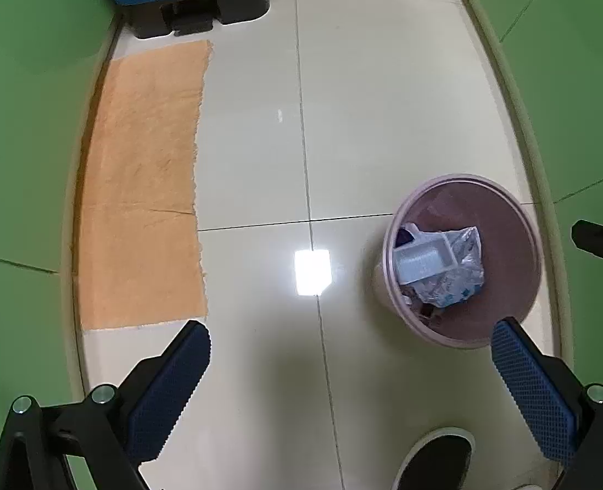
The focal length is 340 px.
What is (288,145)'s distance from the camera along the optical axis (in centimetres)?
60.4

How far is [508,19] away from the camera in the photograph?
51.2 centimetres

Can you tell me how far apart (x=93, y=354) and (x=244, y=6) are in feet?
2.624

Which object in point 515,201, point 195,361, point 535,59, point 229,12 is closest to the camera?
point 195,361

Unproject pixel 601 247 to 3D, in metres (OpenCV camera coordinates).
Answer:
(0.173, 0.004, 0.139)

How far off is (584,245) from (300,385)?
481 millimetres

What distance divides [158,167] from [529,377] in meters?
0.654

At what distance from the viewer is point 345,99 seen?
62.0cm

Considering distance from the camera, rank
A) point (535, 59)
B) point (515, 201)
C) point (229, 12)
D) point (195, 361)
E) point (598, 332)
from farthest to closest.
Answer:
point (229, 12) > point (535, 59) > point (598, 332) > point (515, 201) > point (195, 361)

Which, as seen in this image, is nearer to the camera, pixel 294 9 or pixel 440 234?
pixel 440 234

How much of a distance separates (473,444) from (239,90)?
82.3cm

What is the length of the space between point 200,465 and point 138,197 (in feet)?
1.681

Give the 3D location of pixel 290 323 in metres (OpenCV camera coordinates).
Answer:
(-0.020, 0.130, 0.551)

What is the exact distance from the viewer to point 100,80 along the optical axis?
63.1 cm

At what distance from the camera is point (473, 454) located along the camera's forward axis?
0.495 meters

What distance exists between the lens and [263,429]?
520 millimetres

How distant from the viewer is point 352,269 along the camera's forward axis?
56.4cm

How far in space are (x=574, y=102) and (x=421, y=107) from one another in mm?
313

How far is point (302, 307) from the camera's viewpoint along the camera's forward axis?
555 millimetres

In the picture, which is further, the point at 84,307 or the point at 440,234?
the point at 84,307

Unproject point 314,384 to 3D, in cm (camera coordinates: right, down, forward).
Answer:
(1.7, 23.4, 53.3)

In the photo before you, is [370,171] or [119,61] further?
[119,61]

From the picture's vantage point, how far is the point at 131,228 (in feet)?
1.904
